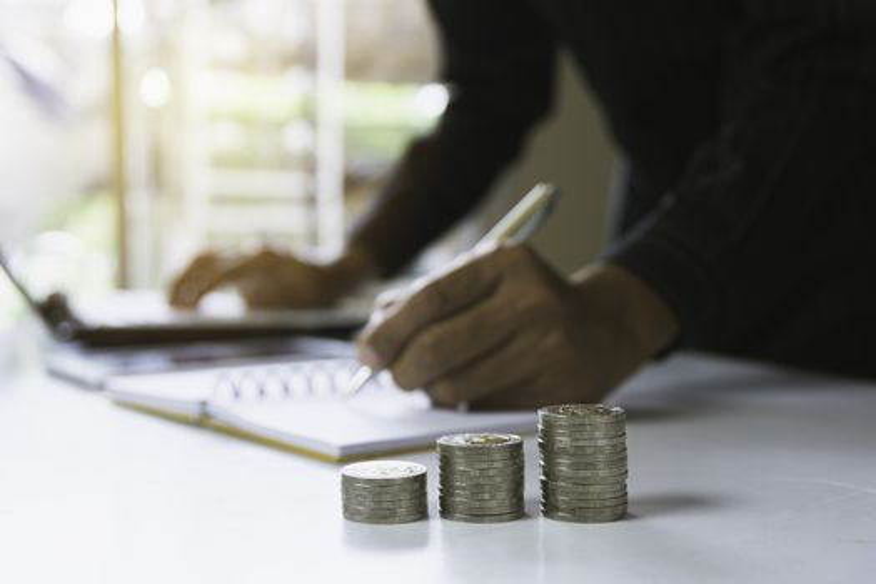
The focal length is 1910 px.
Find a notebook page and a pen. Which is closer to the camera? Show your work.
Notebook page: at (361, 422), depth ≈ 67.1 cm
Pen: at (496, 234), depth ≈ 78.3 cm
Depths: 67.1 < 78.3
Closer: notebook page
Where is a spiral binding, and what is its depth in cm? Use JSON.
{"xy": [286, 379], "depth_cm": 77.2}
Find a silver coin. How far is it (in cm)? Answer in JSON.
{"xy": [583, 412], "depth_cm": 55.9}
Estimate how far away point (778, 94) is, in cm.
83.6
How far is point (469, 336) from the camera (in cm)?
70.0
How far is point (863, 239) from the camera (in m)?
0.94
